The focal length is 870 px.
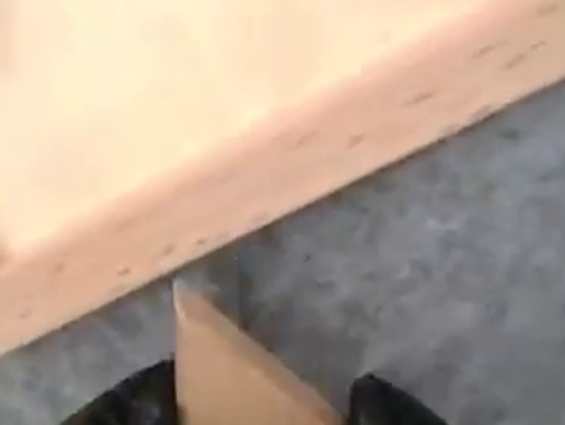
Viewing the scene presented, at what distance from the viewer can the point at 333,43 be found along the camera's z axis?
4.16 inches

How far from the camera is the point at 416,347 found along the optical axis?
0.425 feet

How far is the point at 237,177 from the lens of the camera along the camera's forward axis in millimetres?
109

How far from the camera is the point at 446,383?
0.434 feet

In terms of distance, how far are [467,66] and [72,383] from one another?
0.240ft

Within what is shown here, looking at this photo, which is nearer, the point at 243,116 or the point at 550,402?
the point at 243,116

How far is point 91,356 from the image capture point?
0.13 meters

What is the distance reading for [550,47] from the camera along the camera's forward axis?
0.339ft

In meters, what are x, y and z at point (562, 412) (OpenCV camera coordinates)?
(0.043, 0.031, 0.135)

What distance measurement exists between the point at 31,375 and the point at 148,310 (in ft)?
0.07

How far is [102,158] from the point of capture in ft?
0.36

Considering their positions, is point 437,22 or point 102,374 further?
point 102,374

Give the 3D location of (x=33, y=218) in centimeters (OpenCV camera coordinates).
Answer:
(-3.3, 0.1, 11.4)

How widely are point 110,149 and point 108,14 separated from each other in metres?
0.02

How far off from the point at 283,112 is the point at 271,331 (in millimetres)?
35

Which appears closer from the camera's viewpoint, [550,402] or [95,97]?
[95,97]

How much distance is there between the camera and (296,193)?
0.11m

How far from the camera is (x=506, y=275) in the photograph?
125 mm

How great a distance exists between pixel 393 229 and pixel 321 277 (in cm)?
1.2

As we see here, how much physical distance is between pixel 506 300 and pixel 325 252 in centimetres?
2.7

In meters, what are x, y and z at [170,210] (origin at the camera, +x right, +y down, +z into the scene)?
(-0.014, 0.000, 0.111)
